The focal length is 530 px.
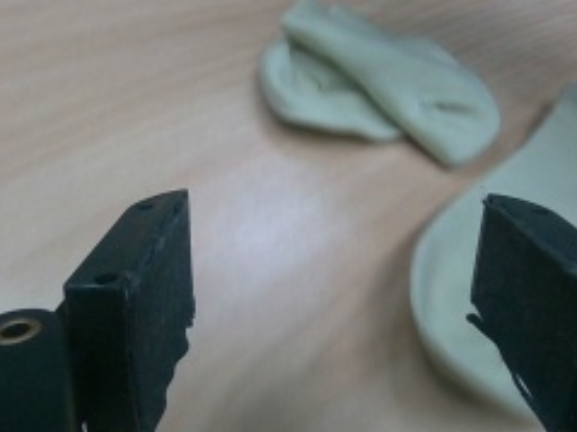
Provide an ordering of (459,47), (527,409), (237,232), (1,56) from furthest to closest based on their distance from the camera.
1. (459,47)
2. (1,56)
3. (237,232)
4. (527,409)

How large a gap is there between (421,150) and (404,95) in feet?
0.08

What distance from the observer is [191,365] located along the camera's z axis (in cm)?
14.1

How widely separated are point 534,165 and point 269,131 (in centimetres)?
11.0

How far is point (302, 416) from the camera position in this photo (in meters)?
0.14

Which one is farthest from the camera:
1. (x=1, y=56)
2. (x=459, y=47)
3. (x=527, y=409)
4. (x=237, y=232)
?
(x=459, y=47)

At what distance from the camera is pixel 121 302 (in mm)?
69

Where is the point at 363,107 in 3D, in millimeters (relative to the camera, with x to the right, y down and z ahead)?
(32, -46, 222)

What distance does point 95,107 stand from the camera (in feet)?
0.63

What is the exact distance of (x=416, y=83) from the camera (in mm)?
223

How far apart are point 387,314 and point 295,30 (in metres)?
0.13

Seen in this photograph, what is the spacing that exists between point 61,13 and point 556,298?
224 millimetres

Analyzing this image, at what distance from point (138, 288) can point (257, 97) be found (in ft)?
0.51

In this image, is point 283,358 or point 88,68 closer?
point 283,358

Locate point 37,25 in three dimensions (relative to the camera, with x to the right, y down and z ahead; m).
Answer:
(-0.104, -0.079, 0.216)

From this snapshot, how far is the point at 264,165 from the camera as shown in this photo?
0.630ft

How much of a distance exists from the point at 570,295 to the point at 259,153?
0.14m

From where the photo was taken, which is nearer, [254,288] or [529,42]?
[254,288]

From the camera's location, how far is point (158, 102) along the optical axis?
201 mm

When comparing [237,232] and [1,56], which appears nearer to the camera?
[237,232]

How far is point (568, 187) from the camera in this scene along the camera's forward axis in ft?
0.70

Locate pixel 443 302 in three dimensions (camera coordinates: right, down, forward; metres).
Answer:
(0.048, 0.027, 0.163)

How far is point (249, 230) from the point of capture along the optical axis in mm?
172
